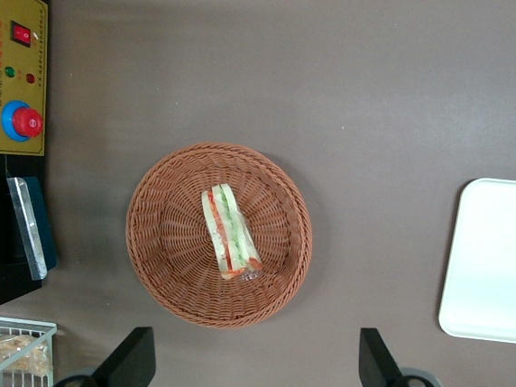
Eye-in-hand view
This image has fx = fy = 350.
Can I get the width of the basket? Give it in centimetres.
My estimate is 29.0 cm.
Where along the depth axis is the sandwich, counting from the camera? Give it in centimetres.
The sandwich sits about 49.6 cm away.
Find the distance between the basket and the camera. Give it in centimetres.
59.3 cm from the camera.
